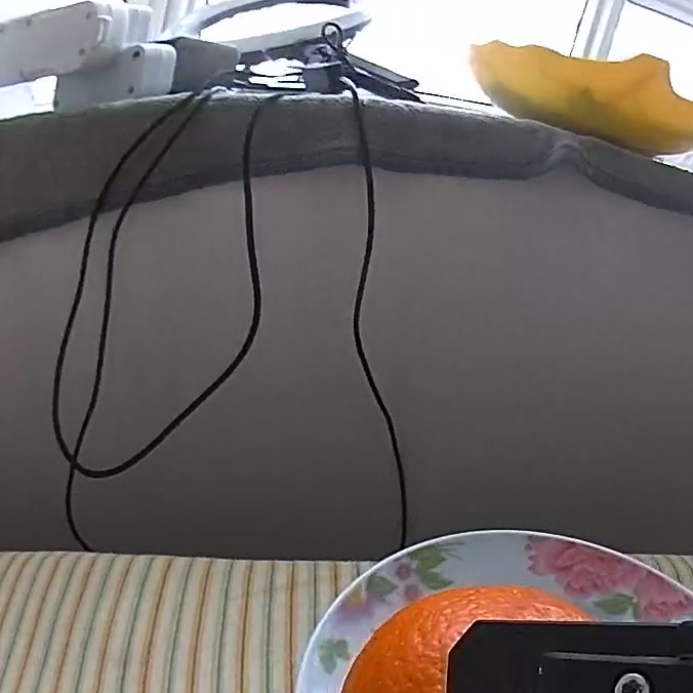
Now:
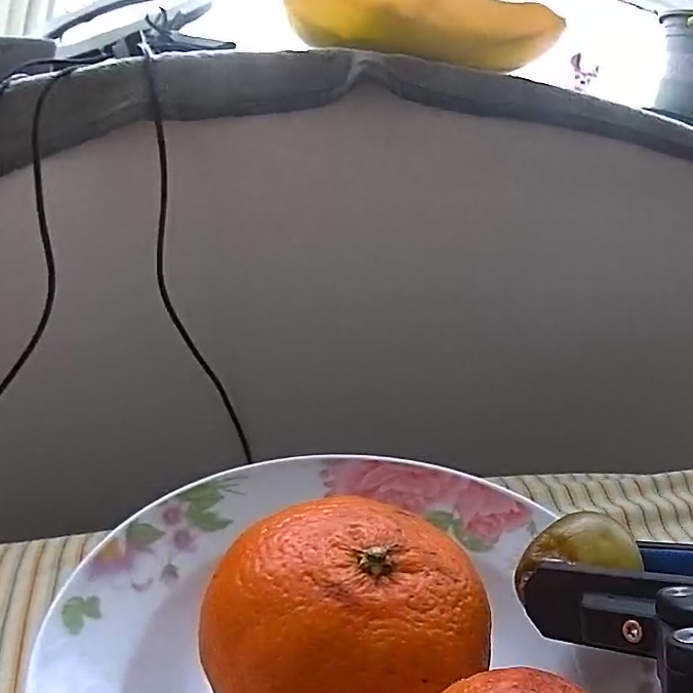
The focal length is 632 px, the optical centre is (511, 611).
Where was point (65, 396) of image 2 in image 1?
[242, 409]
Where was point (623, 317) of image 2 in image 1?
out of view
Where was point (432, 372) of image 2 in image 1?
[584, 435]
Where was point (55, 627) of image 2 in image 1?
[314, 663]
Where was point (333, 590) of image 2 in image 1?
hidden
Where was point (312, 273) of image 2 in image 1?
[493, 334]
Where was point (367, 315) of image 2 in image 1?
[536, 378]
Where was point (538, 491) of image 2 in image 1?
[683, 572]
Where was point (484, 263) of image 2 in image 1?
[645, 345]
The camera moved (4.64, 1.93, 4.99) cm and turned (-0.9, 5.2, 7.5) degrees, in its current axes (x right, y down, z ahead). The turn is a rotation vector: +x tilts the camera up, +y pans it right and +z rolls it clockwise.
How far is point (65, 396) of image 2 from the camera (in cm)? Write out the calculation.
In image 1: (242, 409)
Lens distortion: too large to triangulate
Depth ≈ 28.2 cm
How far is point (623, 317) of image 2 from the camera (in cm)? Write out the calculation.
In image 1: out of view, so can't triangulate
Depth ≈ 40.5 cm
